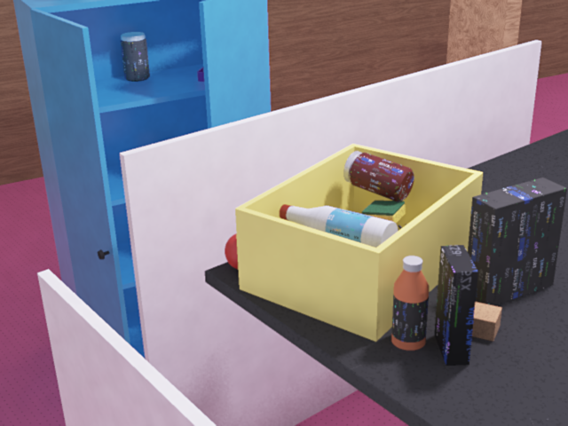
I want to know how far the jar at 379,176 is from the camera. approx. 1.54m
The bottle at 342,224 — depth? approx. 1.36m
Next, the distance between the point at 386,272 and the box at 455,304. approx. 0.13m
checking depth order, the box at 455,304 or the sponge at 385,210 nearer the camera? the box
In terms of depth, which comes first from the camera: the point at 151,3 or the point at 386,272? the point at 386,272
